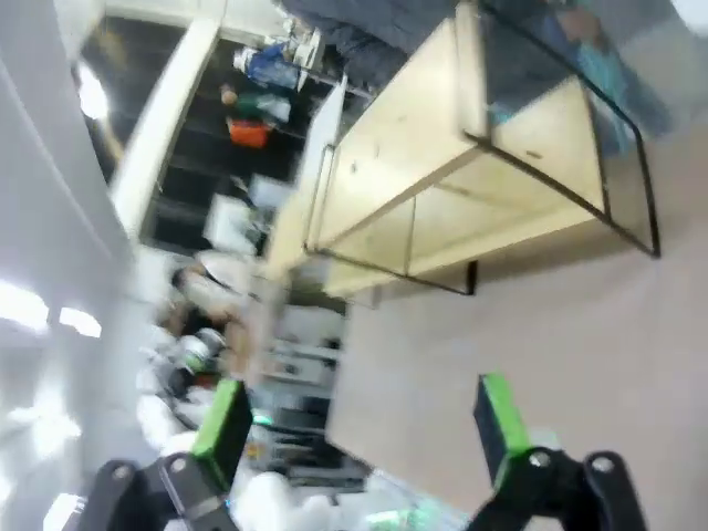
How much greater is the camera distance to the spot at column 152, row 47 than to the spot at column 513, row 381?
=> About 389.4 cm.
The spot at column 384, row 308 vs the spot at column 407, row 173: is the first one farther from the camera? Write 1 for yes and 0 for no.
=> 1
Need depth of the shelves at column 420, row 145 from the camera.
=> About 38.5 cm.
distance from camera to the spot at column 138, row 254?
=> About 508.8 cm.
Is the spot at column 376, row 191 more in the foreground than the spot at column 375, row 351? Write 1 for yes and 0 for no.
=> 1
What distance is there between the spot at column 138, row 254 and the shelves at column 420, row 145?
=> About 564.4 cm.
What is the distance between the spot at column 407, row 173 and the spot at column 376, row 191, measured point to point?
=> About 7.0 cm.
